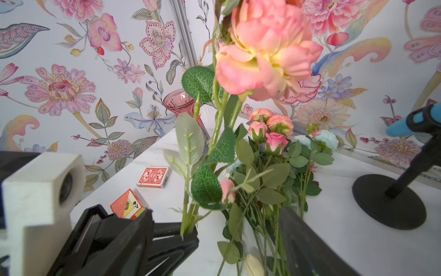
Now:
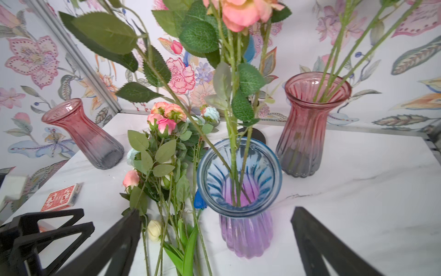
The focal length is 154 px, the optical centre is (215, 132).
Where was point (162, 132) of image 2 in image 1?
[273, 150]
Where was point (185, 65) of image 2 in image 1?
[312, 74]
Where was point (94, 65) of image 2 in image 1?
[199, 54]
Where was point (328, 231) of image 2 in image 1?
on the gripper
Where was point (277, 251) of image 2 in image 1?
out of view
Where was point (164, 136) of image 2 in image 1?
[273, 154]
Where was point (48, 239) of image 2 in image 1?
moved
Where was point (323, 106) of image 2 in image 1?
out of view
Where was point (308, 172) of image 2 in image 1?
out of view
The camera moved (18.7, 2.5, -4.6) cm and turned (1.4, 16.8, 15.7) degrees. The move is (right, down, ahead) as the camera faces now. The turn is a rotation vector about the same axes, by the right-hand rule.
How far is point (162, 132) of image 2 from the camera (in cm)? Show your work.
In image 1: (273, 150)
Lens distortion: small
With the camera's turn undone = (273, 150) rotated by (-1.4, -16.8, -15.7) degrees = (229, 143)
Disparity in x = 229 - 162 = 67 px
Pixels from centre = 229 - 215 = 14 px
Depth = (focal length · move right - pixels from centre · move ahead) / disparity = (154 · 18.7 - 14 · (-4.6)) / 67 = (2879.8 - (-64.4)) / 67 = 2944.2 / 67 = 43.9 cm
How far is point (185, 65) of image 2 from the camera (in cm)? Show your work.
In image 1: (312, 74)
Lens distortion: small, but non-square pixels can throw off triangulation
Depth by eye ≈ 52.2 cm
